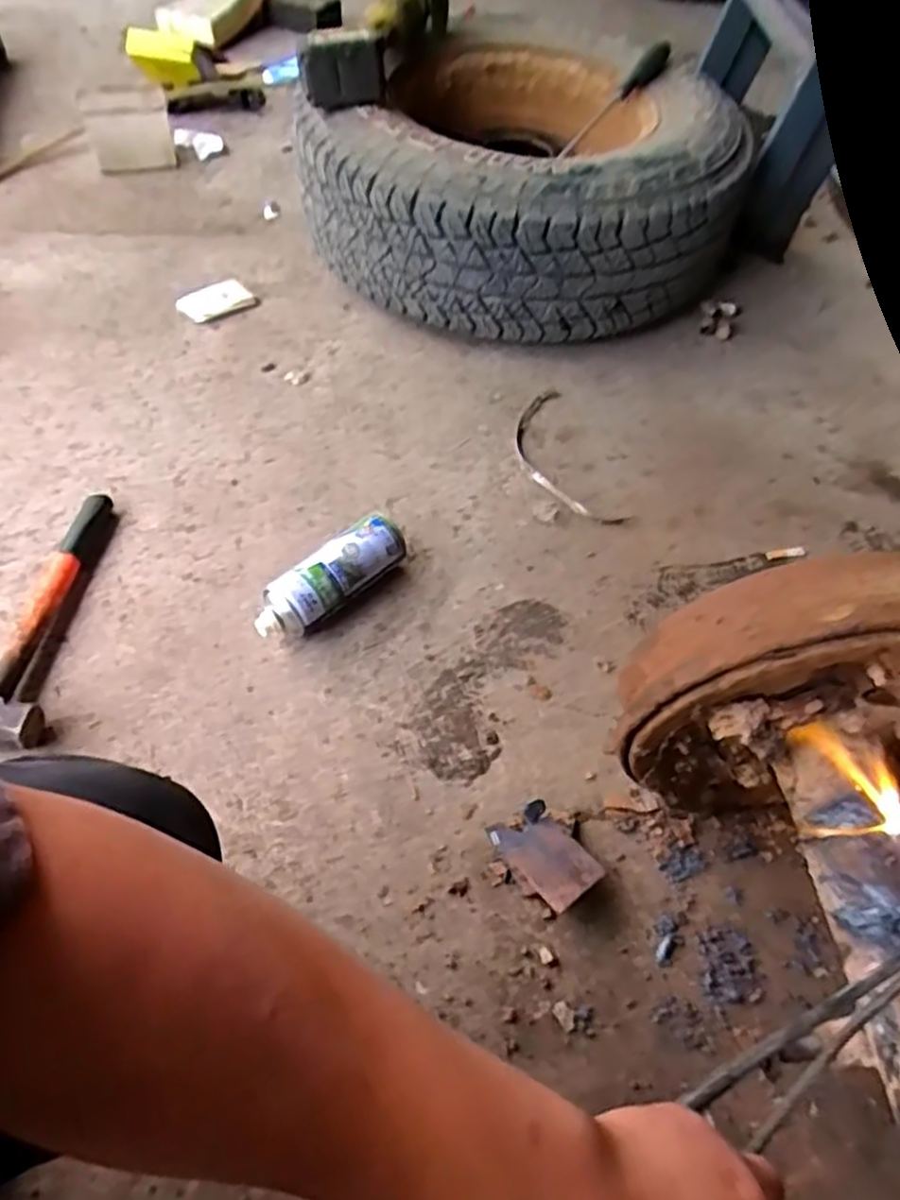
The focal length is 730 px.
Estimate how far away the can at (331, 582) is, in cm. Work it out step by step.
Edge pixels: (256, 631), (399, 529)
True span: about 19.5 cm
Apparent span = sqrt((399 - 256)^2 + (631 - 529)^2) = 176 px
Distance from the camera = focal length * true span / apparent span = 730 * 19.5 / 176 = 80.9 cm
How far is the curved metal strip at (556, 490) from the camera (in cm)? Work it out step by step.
Edge pixels: (542, 391), (618, 526)
True span: about 21.1 cm
Apparent span = sqrt((618 - 542)^2 + (526 - 391)^2) = 155 px
Distance from the camera = focal length * true span / apparent span = 730 * 21.1 / 155 = 99.4 cm
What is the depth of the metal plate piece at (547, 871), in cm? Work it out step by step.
Edge pixels: (493, 828), (569, 908)
True span: about 10.0 cm
Apparent span = sqrt((569 - 493)^2 + (908 - 828)^2) = 110 px
Distance from the camera = focal length * true span / apparent span = 730 * 10.0 / 110 = 66.4 cm
